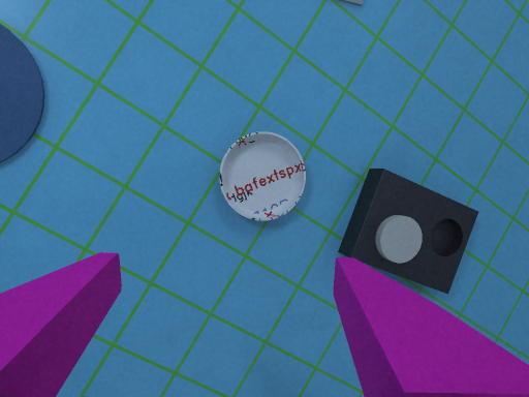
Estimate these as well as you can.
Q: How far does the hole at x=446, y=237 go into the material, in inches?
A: 0.3 inches
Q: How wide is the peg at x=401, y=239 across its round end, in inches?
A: 1.3 inches
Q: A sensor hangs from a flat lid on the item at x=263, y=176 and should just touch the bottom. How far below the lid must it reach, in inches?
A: 0.4 inches
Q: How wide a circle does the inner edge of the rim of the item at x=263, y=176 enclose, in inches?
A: 2.1 inches
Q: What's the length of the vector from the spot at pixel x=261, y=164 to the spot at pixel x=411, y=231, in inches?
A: 4.4 inches
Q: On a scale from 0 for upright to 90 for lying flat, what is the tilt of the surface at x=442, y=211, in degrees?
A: 90 deg
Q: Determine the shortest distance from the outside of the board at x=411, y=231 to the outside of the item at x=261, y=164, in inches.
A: 1.8 inches
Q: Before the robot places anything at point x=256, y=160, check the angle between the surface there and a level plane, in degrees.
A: 0 deg
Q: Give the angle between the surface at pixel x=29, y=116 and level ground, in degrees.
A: 0 deg
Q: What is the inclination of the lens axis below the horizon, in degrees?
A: 75 deg
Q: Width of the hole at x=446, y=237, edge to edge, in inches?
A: 1.1 inches
